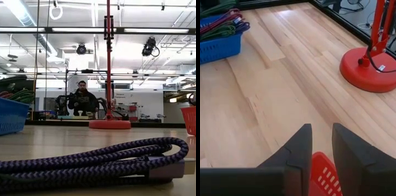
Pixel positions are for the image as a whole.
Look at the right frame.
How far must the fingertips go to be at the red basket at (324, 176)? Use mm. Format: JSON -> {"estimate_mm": 150}
